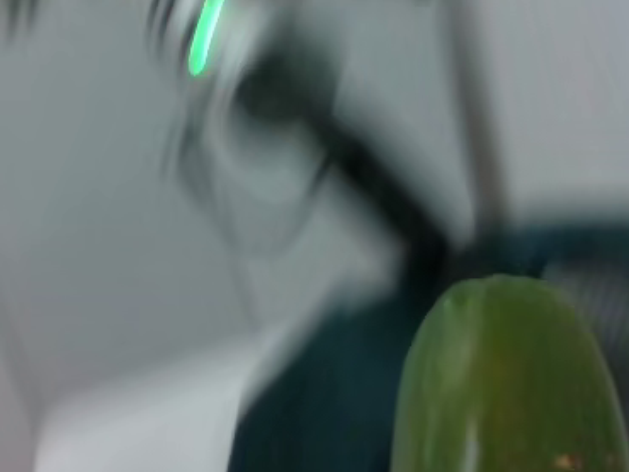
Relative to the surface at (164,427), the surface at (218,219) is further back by 1.5 feet.
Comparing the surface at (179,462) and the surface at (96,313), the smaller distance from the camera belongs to the surface at (179,462).
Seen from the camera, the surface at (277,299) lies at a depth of 4.3 feet.
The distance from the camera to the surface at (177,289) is 4.3 feet.
